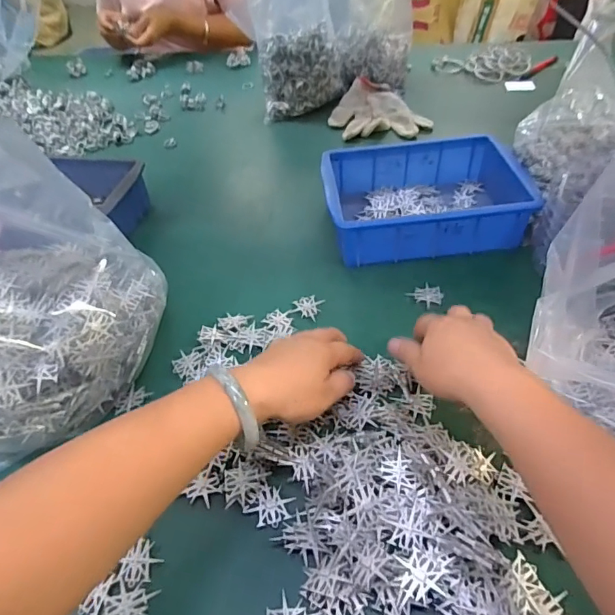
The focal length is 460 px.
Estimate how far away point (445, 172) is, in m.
0.561
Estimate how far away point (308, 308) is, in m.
0.525
